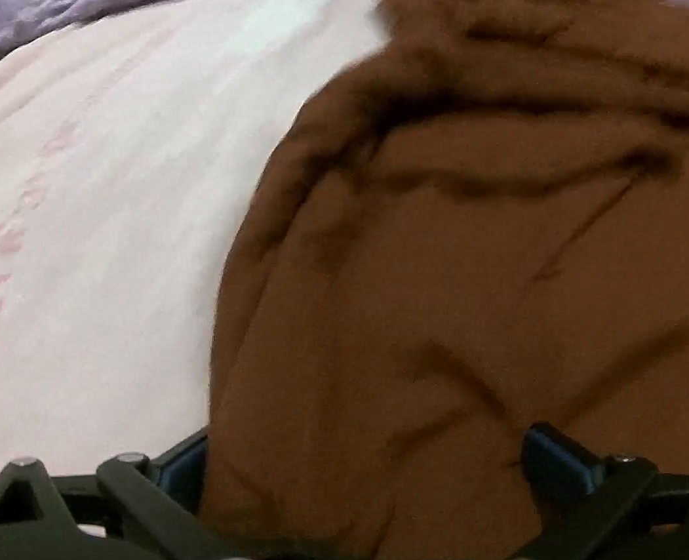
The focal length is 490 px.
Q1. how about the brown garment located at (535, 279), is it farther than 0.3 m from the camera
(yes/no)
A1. no

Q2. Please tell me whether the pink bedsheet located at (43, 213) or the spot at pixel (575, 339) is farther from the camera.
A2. the pink bedsheet located at (43, 213)

